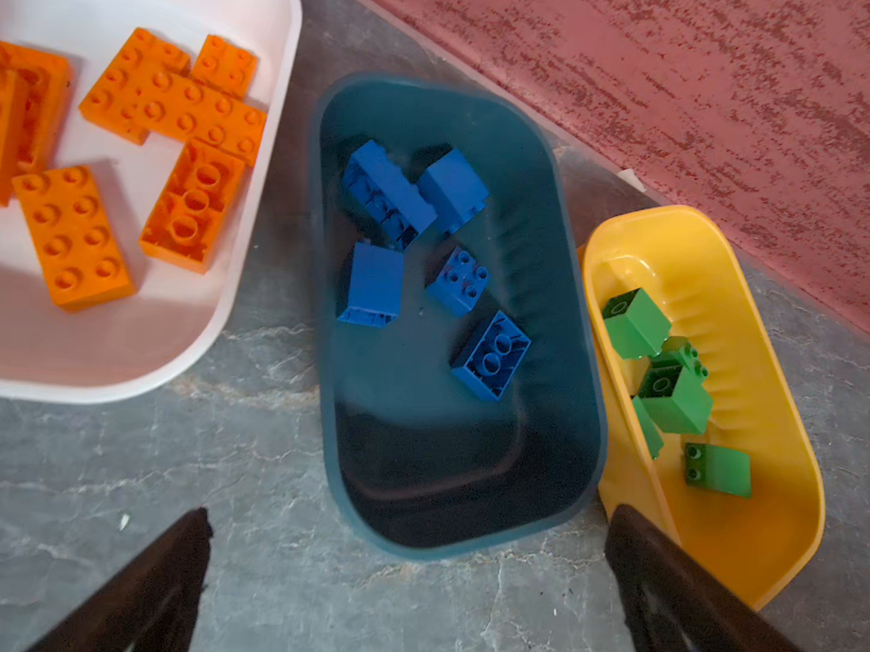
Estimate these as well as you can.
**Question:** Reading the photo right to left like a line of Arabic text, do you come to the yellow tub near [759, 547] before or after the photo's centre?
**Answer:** before

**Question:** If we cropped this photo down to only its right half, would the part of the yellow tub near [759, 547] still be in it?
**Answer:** yes

